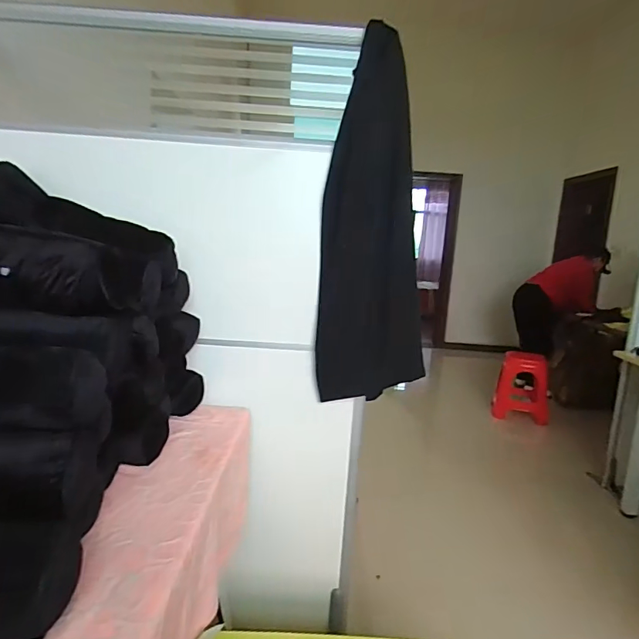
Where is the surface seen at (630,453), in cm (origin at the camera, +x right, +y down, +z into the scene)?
(138.8, 59.7, 202.2)

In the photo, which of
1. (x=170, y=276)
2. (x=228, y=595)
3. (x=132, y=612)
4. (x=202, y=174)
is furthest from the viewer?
(x=228, y=595)

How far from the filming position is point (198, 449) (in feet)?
3.105

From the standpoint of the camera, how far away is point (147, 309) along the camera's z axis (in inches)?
35.21

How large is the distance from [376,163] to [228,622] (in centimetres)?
127.2

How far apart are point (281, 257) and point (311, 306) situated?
0.489 feet

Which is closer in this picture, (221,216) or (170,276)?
(170,276)

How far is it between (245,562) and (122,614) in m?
0.785

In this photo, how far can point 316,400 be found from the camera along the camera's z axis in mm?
1223

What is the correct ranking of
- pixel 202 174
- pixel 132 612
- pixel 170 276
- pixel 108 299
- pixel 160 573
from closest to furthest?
pixel 132 612
pixel 160 573
pixel 108 299
pixel 170 276
pixel 202 174

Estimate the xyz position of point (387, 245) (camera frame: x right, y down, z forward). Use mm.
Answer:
(164, -177, 1089)

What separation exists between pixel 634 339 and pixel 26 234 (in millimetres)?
2356

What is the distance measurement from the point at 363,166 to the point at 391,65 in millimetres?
226

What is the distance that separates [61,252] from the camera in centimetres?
74.9

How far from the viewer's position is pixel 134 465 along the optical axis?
0.854 metres

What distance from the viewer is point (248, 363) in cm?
122.3

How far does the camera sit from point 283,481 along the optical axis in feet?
4.106

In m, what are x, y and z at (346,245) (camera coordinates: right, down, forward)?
(0.066, -0.179, 1.088)

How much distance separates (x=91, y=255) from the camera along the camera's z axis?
74.6 cm

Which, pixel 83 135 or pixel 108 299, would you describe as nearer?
pixel 108 299

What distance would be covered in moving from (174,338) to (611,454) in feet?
7.160

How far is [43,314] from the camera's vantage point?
740 millimetres

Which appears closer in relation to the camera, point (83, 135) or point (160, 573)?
point (160, 573)
